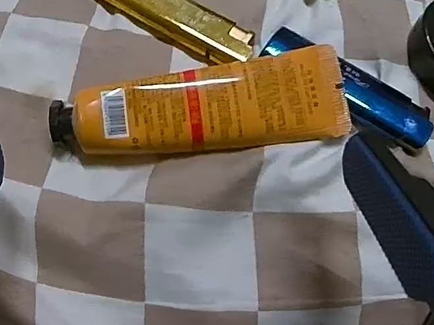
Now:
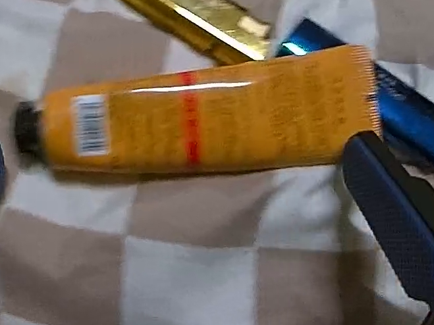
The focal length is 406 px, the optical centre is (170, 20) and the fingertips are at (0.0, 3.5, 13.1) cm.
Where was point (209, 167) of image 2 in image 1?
[210, 145]
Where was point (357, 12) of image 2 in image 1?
[326, 20]
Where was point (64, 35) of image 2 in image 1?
[85, 49]
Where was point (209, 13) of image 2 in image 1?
[203, 26]
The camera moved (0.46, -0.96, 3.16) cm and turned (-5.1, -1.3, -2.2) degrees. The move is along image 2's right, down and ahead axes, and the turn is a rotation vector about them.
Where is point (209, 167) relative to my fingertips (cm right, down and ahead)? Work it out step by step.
In image 1: (210, 145)
Lens distortion: small
Corrected for the turn = (210, 145) rotated by (5.1, 1.3, 2.2) degrees = (214, 108)
Parallax in y = 108 - 167 = -59 px
Pixels from centre = 108 - 20 = 88 px
Depth = (focal length * move down - pixels from centre * move ahead) / parallax = (406 * (-0.96) - 88 * 3.16) / (-59) = (-389.76 - 278.08) / (-59) = -667.84 / (-59) = 11.3 cm
Right of the camera ~ 1.1 cm
Down from the camera ~ 4.3 cm
Offset = (right, down, depth) - fingertips = (1.1, 4.3, 11.3) - (0.0, 3.5, 13.1) = (1.1, 0.8, -1.8) cm
Would closing now pinch that exact spot? yes
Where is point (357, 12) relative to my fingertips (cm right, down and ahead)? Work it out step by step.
In image 1: (326, 20)
Lens distortion: noticeable, but triangulation still works here
Corrected for the turn = (326, 20) rotated by (5.1, 1.3, 2.2) degrees = (338, -10)
Parallax in y = -10 - 12 = -22 px
Pixels from centre = -10 - 20 = -30 px
Depth = (focal length * move down - pixels from centre * move ahead) / parallax = (406 * (-0.96) - (-30) * 3.16) / (-22) = (-389.76 - (-94.8)) / (-22) = -294.96 / (-22) = 13.4 cm
Right of the camera ~ 6.7 cm
Down from the camera ~ -0.3 cm
Offset = (right, down, depth) - fingertips = (6.7, -0.3, 13.4) - (0.0, 3.5, 13.1) = (6.7, -3.8, 0.3) cm
Would closing now pinch that exact spot? no
